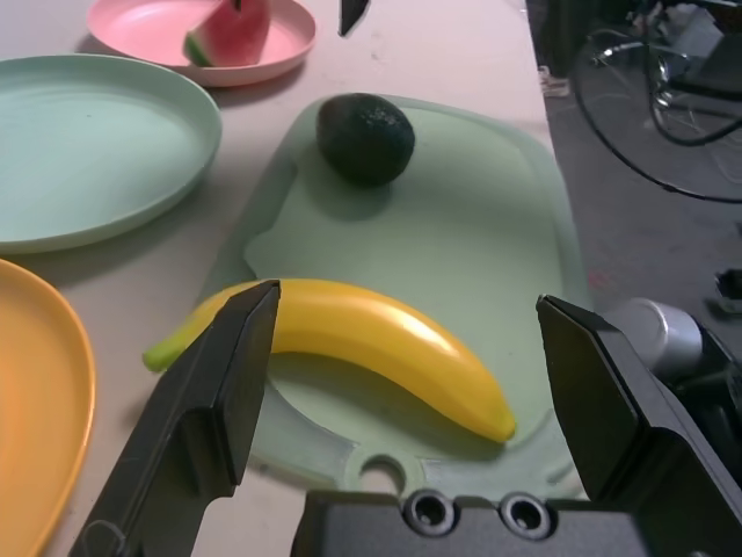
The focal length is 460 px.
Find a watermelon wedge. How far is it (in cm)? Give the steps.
Location: (226, 29)
Edges: (188, 33), (268, 33)
Size in the image = 268 − 188 = 80 px
Real size ≈ 6.6 cm
Depth = focal length × real size ÷ size in the image = 460 × 6.6 ÷ 80 = 38.0 cm
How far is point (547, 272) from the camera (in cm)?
26.8
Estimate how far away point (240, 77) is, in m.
0.35
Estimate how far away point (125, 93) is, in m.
0.33
